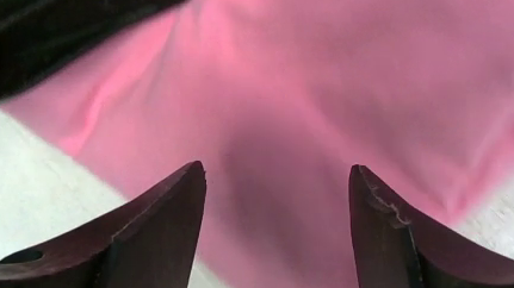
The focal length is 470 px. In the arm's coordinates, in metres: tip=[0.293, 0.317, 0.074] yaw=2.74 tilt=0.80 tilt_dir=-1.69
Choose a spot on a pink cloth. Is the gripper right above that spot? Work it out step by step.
Pink cloth: pixel (415, 1)
Spot straight below the gripper: (310, 151)
Offset right in the picture ≈ 0.040 m
Offset up in the picture ≈ 0.058 m
Picture right, in the arm's axes = (cos(yaw), sin(yaw)) = (cos(2.74), sin(2.74)) = (-0.920, 0.391)
Picture up, in the arm's axes = (-sin(yaw), cos(yaw)) = (-0.391, -0.920)
Move = offset right * picture right + offset up * picture up = 0.040 * (-0.920, 0.391) + 0.058 * (-0.391, -0.920) = (-0.059, -0.038) m
Target = tip + move = (0.293, 0.317) + (-0.059, -0.038) = (0.234, 0.279) m
Length of the move = sqrt((-0.059)^2 + (-0.038)^2) = 0.070 m
Lined up (within 0.02 m)? 0.070 >= 0.02, so no
